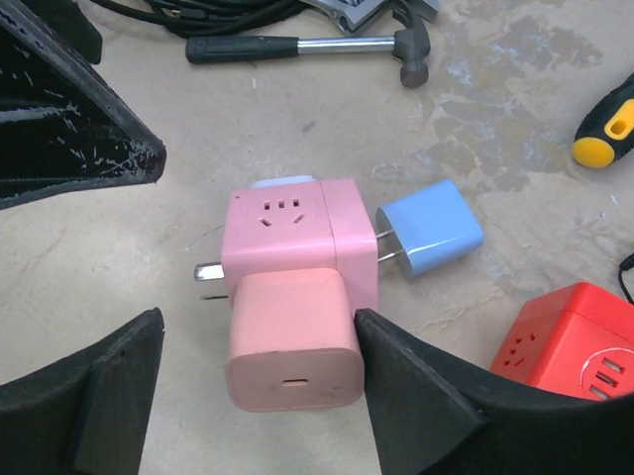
**Question:** Is the screwdriver at (619, 121) less than 0.4 m from the gripper's fingertips?
**Answer:** Yes

